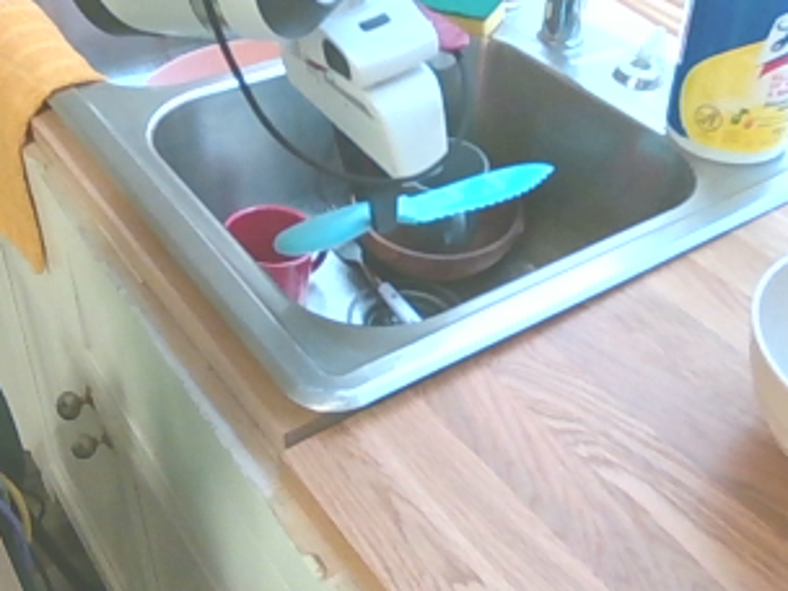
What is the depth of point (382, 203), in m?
0.805
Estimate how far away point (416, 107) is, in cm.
67.5
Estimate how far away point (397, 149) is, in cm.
68.1
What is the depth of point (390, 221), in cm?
82.4
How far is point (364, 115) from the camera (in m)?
0.714
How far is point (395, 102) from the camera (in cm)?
67.0
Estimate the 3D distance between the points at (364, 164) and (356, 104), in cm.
7.1
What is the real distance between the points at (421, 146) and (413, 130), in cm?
1.4
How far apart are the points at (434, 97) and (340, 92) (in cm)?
8.8
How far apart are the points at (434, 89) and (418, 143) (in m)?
0.038
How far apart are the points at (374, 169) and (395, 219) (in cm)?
6.5
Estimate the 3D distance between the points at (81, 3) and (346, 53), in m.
0.168
